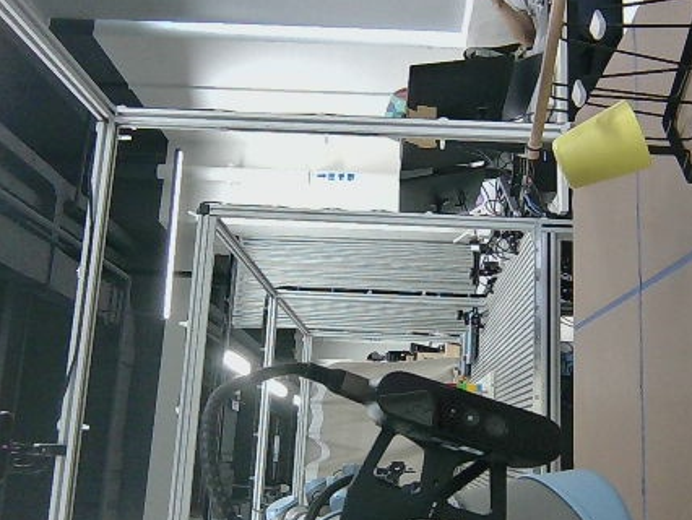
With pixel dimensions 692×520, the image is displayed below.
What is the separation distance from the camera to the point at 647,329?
95.9 centimetres

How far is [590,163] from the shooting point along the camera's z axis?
761 mm

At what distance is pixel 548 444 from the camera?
35.4cm

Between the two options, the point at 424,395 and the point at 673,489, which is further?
the point at 673,489

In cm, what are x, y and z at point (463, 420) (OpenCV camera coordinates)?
(5.4, 7.3, 33.9)

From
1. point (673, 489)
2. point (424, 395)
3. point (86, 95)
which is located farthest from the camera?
point (86, 95)

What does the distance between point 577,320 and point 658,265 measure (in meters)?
0.449

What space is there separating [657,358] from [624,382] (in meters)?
0.141

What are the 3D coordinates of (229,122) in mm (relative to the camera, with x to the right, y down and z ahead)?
(-232, -275, 1540)

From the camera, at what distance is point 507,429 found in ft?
1.131

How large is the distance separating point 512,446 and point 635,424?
72.7 centimetres

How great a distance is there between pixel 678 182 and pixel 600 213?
0.363 m

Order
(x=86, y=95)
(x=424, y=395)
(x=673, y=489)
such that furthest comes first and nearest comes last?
(x=86, y=95), (x=673, y=489), (x=424, y=395)

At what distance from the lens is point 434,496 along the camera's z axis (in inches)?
13.64

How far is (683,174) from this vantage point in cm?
85.7

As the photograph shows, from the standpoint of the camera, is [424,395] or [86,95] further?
[86,95]

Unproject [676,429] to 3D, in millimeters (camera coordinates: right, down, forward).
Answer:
(380, 195, 837)

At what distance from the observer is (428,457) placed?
1.156 ft

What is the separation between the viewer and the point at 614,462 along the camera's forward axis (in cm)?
107.7

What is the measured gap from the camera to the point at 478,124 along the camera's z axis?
4.759ft

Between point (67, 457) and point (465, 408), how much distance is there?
3.861 feet

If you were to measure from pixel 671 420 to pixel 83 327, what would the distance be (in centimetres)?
102.2
